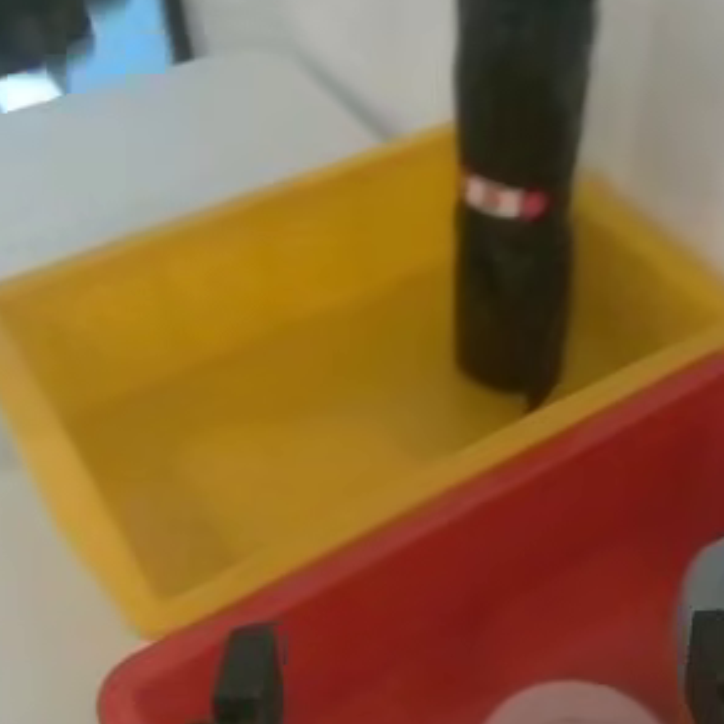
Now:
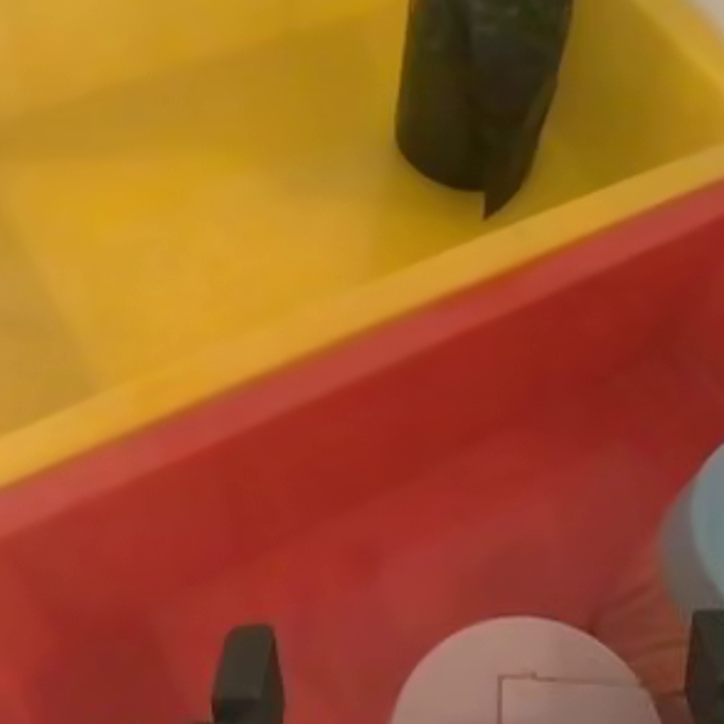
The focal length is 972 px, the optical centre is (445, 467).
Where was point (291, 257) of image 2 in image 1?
[380, 458]
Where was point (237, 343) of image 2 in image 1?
[346, 513]
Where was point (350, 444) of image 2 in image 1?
[435, 584]
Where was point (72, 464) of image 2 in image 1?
[236, 605]
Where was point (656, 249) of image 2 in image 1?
[652, 416]
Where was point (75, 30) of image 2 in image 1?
[208, 311]
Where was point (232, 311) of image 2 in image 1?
[337, 503]
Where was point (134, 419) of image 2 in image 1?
[277, 571]
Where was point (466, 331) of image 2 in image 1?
[512, 489]
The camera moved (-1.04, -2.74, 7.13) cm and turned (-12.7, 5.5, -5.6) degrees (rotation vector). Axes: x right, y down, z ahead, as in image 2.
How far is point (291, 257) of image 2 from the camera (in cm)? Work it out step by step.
In image 1: (380, 458)
Lens distortion: small
Without the rotation = (380, 458) rotated by (12.7, -5.5, 5.6) degrees = (294, 226)
Parallax in y = 226 − 257 = -31 px
Pixels from centre = 226 − 467 = -241 px
Depth = (focal length × move down − pixels from centre × move ahead) ÷ parallax = (972 × (-2.74) − (-241) × 7.13) ÷ (-31) = (-2663.28 − (-1718.33)) ÷ (-31) = -944.95 ÷ (-31) = 30.5 cm
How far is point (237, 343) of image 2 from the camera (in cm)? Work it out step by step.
In image 1: (346, 513)
Lens distortion: small
Without the rotation = (346, 513) rotated by (12.7, -5.5, 5.6) degrees = (255, 280)
Parallax in y = 280 − 343 = -63 px
Pixels from centre = 280 − 467 = -187 px
Depth = (focal length × move down − pixels from centre × move ahead) ÷ parallax = (972 × (-2.74) − (-187) × 7.13) ÷ (-63) = (-2663.28 − (-1333.31)) ÷ (-63) = -1329.97 ÷ (-63) = 21.1 cm
